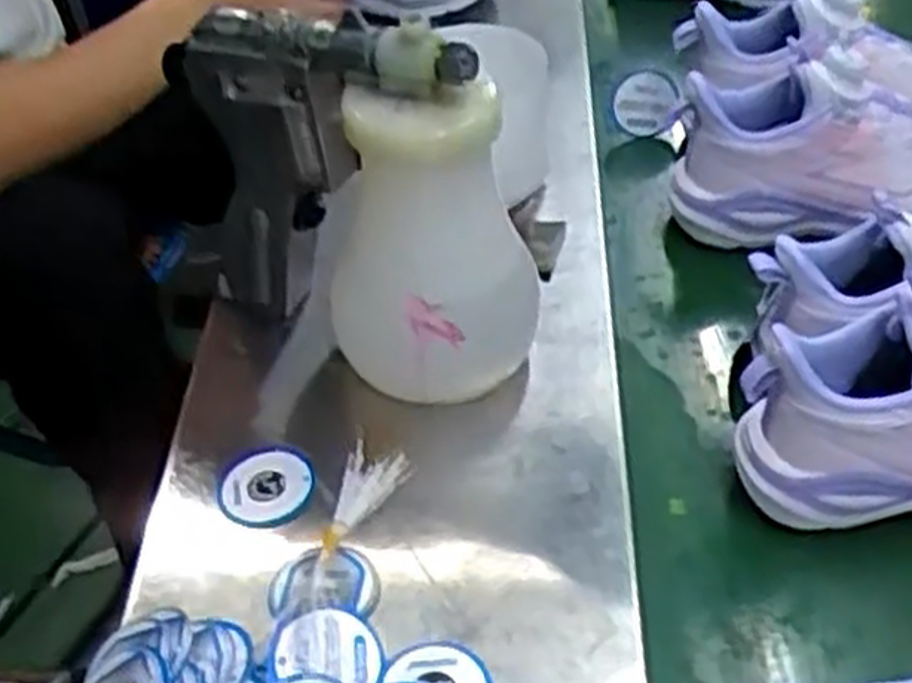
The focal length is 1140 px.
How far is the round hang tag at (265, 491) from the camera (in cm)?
57.3
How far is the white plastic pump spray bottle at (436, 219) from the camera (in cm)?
56.9
